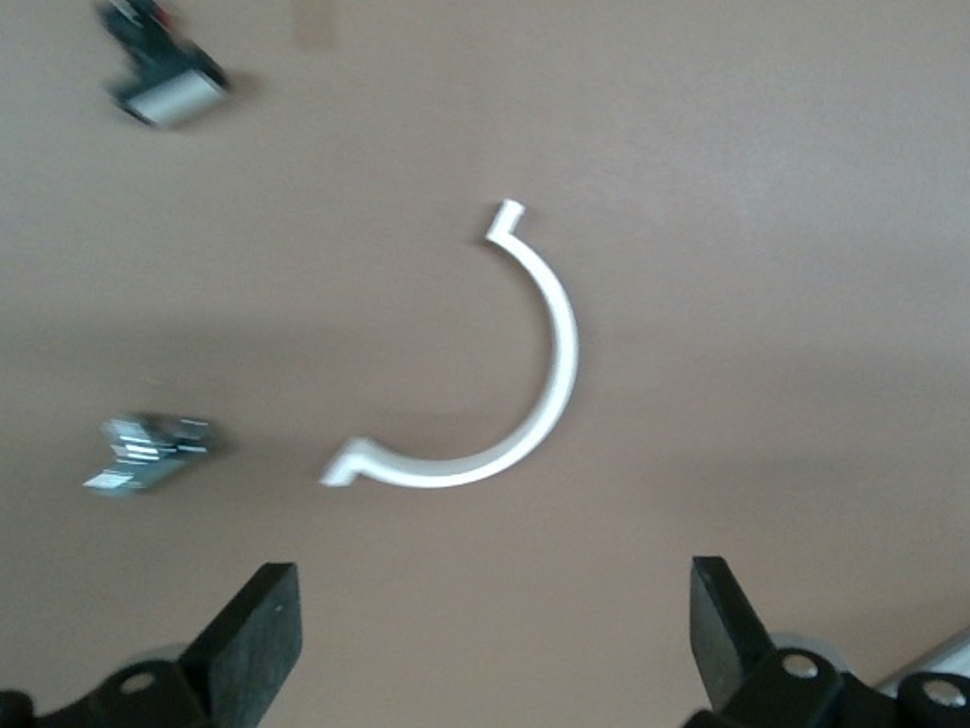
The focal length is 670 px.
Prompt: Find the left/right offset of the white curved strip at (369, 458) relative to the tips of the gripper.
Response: Maybe 4 in left.

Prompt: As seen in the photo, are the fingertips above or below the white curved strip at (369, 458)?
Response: The fingertips appear below the white curved strip at (369, 458) in the photo.

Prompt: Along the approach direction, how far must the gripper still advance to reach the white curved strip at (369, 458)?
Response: 9 in ahead.

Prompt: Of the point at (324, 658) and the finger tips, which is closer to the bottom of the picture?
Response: The point at (324, 658) is nearer the bottom of the picture than the finger tips.

